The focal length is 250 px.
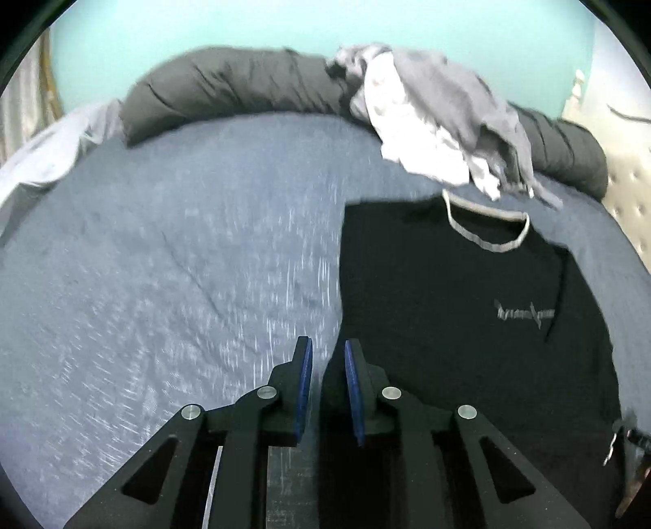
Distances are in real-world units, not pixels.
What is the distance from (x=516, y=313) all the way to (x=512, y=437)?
13.1 centimetres

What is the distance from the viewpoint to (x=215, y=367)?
0.533ft

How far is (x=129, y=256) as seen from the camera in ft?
0.713

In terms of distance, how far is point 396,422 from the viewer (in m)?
0.066

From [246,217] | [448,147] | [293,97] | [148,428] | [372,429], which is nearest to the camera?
[372,429]

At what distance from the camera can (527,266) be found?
25.7cm

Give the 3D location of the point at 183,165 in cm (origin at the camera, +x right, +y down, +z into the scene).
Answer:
(-24.2, -19.0, 34.6)

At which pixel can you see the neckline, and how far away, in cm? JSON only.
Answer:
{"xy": [486, 240], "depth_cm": 27.4}

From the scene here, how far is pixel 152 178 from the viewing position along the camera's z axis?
32.1 centimetres

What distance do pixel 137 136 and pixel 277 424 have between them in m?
0.677

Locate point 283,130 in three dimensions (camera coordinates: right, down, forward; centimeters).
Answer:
(-8.5, -29.7, 44.0)

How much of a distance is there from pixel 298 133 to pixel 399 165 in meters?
0.205

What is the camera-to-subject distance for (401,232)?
9.94 inches

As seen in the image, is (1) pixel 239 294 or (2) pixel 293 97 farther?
(2) pixel 293 97

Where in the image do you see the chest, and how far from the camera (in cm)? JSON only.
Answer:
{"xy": [525, 314], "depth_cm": 20.6}

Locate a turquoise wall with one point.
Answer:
[284, 24]

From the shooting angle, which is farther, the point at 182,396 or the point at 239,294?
the point at 239,294

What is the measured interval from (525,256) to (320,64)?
61.9 cm

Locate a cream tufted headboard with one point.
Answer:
(627, 195)

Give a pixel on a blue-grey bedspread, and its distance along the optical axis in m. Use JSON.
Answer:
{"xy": [171, 285], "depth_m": 0.203}

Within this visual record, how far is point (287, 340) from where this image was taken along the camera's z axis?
184 mm

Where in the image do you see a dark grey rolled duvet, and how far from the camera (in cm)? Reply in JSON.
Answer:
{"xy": [228, 94], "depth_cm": 43.0}

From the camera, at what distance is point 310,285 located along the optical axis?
8.61 inches
